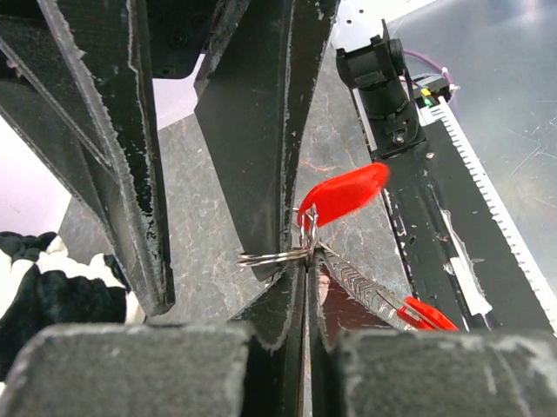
Question: Between point <480, 133> and point <282, 248>, what's closest to the camera? Reply in plain English.
Answer: Point <480, 133> and point <282, 248> differ in depth, and the closer of them is point <282, 248>.

Question: What depth would a depth sensor at the camera report for point <331, 308>? Reply in plain English.
Answer: The distance between the lens and point <331, 308> is 87 mm.

Question: Of point <326, 119> and point <397, 66>, which one is farther from the camera? Reply in plain English.
Answer: Comparing point <326, 119> and point <397, 66>, the more distant object is point <326, 119>.

Question: What's the distance between point <326, 119> and point <192, 251>? Reply in plain English.
Answer: The distance of point <326, 119> from point <192, 251> is about 320 mm.

Question: Determine whether point <192, 251> or point <467, 257> is closer to the camera. Reply in plain English.
Answer: Comparing how far point <192, 251> and point <467, 257> are from the camera, the nearer is point <467, 257>.

Question: Length of the straight line joining point <397, 66> and point <282, 248>? Reply in plain English.
Answer: A straight line from point <397, 66> to point <282, 248> would be 465 mm long.

Question: Distance, point <331, 308> to point <480, 133>? Reply in plain English.
Answer: Straight-line distance, point <331, 308> to point <480, 133>: 494 mm.

